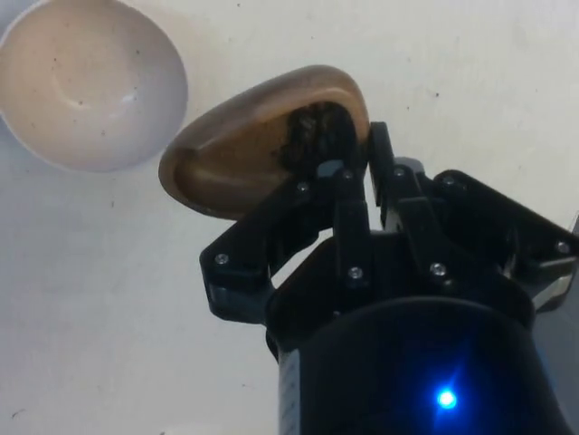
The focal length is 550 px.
**How much is the distance from pixel [24, 333] to pixel [64, 326]?
A. 0.034 m
B. 0.017 m**
A. 0.034 m

**Depth of pixel [460, 112] from the viewer?
A. 0.244 m
B. 0.515 m
C. 1.088 m**
B. 0.515 m

**Is the separation between pixel [475, 78] and the camera under 0.2 m?
A. Yes
B. No**
B. No

**Need depth of pixel [24, 333] from the camera.
A. 0.502 m
B. 0.777 m
C. 0.324 m
D. 1.203 m**
A. 0.502 m

**I want to know how far pixel [507, 30] is from the camera.
A. 0.102 m
B. 0.483 m
C. 0.222 m
D. 0.047 m**
B. 0.483 m

**what is distance between pixel [475, 78] and pixel [460, 112]
A. 0.059 m
B. 0.018 m
C. 0.010 m
D. 0.033 m**
D. 0.033 m

**how far is pixel [88, 273] from pixel [15, 295] in real life
A. 0.062 m
B. 0.007 m
C. 0.030 m
D. 0.015 m**
A. 0.062 m

**Tell me the distance from the camera to pixel [88, 273].
A. 0.488 m
B. 0.248 m
C. 0.959 m**
A. 0.488 m

